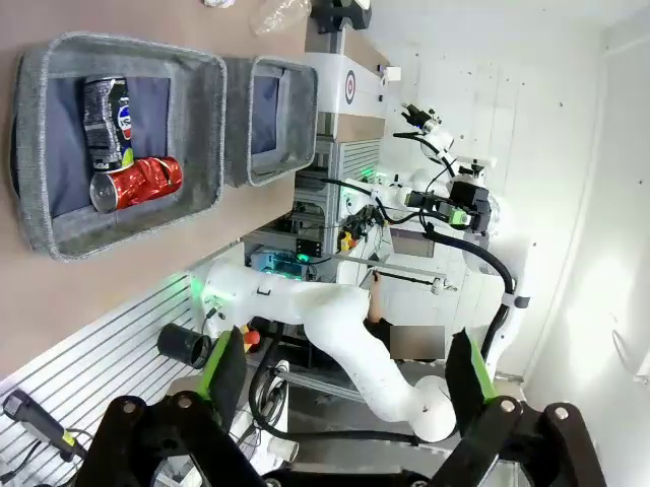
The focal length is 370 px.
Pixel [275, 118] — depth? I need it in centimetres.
77.6 cm
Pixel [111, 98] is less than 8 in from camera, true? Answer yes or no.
no
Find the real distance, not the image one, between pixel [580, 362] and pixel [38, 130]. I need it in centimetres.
324.1 cm
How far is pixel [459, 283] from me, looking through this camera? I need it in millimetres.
3462 mm
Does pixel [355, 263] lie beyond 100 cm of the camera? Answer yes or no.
yes
